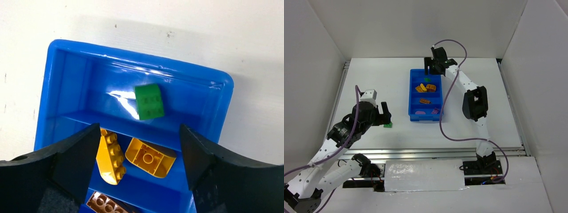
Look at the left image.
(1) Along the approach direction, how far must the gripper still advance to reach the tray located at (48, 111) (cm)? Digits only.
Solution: 4.3
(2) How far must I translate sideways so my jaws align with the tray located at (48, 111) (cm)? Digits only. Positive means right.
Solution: -10.8
